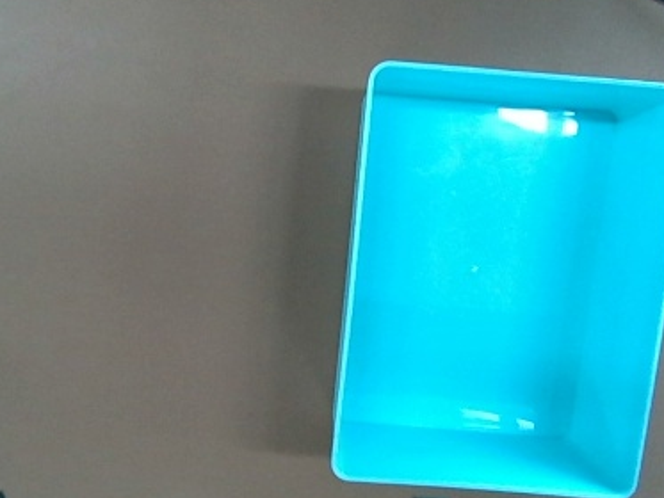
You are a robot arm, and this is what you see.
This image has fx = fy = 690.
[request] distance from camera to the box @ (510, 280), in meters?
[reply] 0.635 m
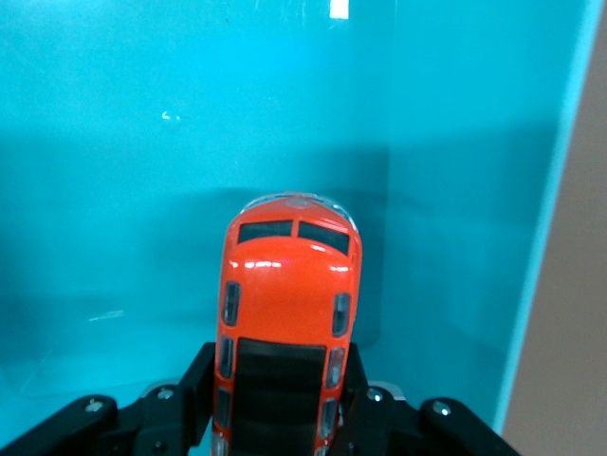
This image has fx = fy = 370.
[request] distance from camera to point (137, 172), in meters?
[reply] 0.179 m
